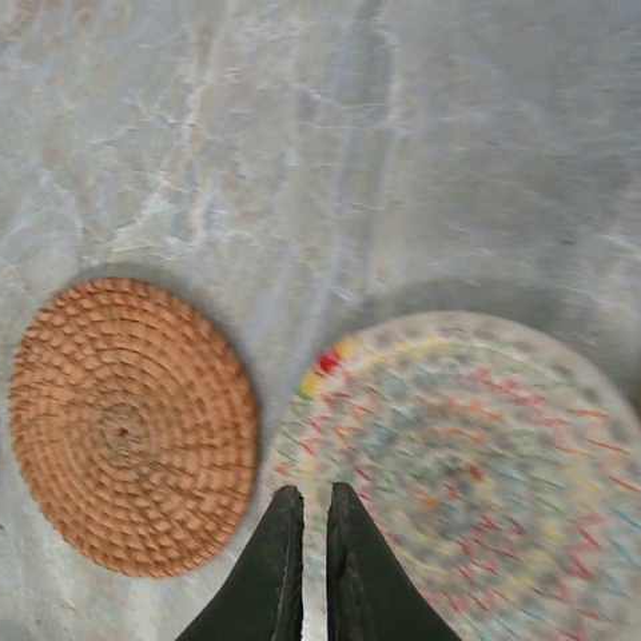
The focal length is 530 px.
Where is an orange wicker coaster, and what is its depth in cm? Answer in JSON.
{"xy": [134, 428], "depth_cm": 18.1}
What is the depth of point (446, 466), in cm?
14.1
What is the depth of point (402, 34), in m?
0.143
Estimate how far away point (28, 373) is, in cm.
19.5
